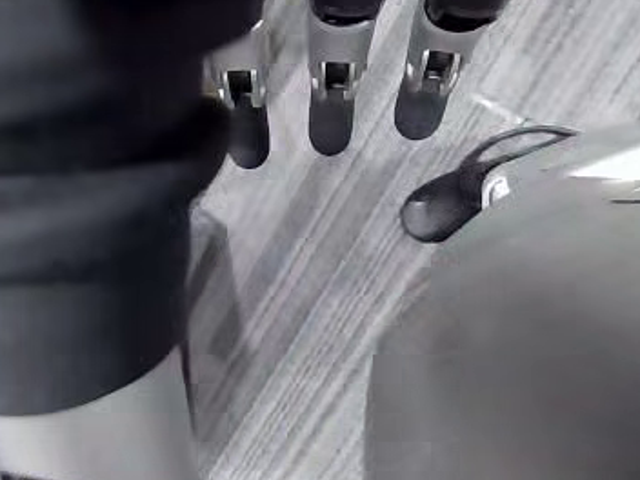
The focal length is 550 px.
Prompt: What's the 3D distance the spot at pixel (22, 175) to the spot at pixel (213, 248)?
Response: 63.5 centimetres.

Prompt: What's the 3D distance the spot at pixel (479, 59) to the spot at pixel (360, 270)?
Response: 25.7 centimetres.

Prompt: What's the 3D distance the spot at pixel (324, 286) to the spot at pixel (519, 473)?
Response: 53.8 centimetres.

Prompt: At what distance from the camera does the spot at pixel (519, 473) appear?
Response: 9.5 centimetres.

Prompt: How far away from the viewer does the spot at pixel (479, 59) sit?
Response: 56.6 centimetres.

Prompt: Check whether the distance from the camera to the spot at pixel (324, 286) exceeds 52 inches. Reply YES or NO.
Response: NO.

